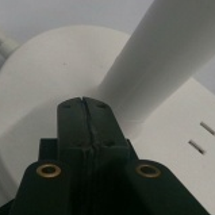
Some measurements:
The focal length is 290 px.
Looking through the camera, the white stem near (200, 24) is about 73 millimetres away.
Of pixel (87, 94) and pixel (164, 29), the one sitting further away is pixel (87, 94).
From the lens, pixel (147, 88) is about 97 millimetres away.
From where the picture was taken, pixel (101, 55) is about 140 millimetres away.
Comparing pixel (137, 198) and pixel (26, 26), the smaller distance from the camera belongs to pixel (137, 198).
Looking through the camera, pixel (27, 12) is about 177 millimetres away.
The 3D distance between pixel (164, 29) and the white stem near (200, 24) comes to 9 millimetres.
